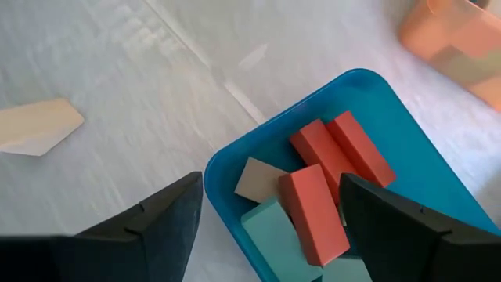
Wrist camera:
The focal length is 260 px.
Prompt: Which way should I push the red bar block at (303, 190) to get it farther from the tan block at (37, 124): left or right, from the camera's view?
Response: Right.

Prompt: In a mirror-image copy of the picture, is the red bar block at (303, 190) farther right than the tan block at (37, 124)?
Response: No.

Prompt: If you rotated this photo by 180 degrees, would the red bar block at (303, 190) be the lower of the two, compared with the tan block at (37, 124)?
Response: No.

